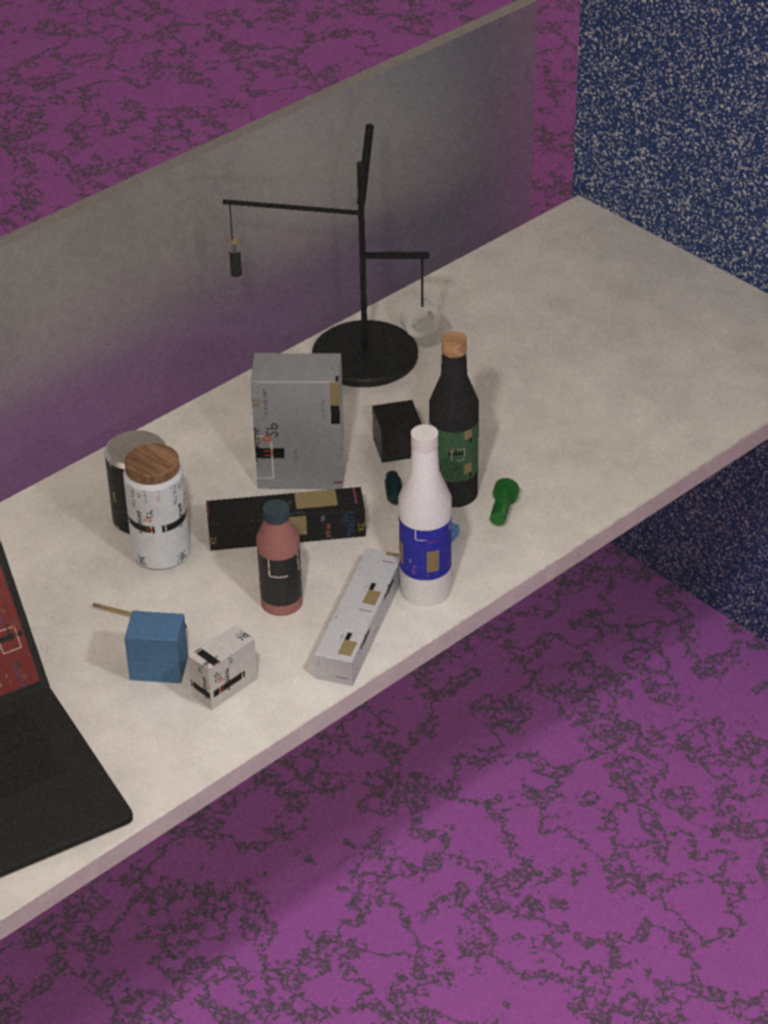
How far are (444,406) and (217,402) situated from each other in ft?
1.282

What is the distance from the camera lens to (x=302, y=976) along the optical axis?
2945 mm

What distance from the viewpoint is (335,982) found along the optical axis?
115.62 inches

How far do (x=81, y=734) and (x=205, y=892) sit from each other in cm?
69.3

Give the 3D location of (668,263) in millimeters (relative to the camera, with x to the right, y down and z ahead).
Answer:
(399, -349, 3142)

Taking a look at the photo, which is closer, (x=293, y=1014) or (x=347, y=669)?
(x=347, y=669)

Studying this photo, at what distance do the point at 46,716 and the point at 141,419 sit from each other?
68.1 centimetres

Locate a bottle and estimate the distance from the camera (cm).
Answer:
[279,561], 253.4 cm

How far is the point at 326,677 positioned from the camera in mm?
2499

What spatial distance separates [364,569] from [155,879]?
0.718 meters

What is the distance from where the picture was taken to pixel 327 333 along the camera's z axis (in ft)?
9.842

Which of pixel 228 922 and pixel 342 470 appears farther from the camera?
pixel 228 922

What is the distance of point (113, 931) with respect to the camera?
300.9 cm

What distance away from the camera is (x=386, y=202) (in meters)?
3.173

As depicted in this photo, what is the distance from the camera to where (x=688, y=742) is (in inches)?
128.49

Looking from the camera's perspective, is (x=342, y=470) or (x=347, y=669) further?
(x=342, y=470)

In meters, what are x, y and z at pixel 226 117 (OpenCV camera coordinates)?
(-0.330, -0.827, 4.694)

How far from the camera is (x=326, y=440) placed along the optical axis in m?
2.716
